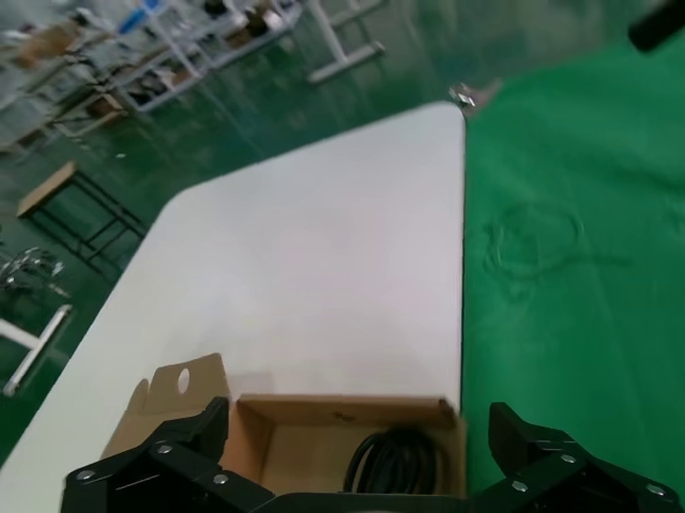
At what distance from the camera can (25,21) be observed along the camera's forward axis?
3618mm

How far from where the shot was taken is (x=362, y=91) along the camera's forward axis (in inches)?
93.96

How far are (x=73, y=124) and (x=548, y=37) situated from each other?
4.319 m

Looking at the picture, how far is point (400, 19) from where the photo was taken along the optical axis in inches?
107.15

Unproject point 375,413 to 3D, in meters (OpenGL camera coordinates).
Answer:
(0.024, -0.107, -0.283)

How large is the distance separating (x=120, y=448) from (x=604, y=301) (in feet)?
1.388

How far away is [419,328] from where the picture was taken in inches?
13.40

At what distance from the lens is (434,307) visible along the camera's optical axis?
346 mm

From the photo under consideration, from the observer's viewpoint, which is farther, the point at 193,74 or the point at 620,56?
the point at 193,74

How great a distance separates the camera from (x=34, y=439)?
456 millimetres

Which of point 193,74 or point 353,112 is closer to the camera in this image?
point 353,112

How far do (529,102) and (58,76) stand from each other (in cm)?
472.7

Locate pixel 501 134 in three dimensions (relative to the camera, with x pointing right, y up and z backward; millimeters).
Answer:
(168, 125, -433)

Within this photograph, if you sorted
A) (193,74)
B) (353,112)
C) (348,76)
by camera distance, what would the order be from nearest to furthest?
(353,112), (348,76), (193,74)

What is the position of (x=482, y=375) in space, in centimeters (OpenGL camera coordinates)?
(10.2, -8.7, -30.0)

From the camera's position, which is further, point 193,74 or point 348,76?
point 193,74

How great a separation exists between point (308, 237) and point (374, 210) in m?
0.078

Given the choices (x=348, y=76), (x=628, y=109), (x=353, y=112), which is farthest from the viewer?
(x=348, y=76)

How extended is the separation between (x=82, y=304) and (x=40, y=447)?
7.211ft

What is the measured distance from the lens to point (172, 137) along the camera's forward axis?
11.039ft

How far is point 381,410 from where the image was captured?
0.914 ft

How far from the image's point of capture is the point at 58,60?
12.506 feet

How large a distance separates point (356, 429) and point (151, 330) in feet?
0.942
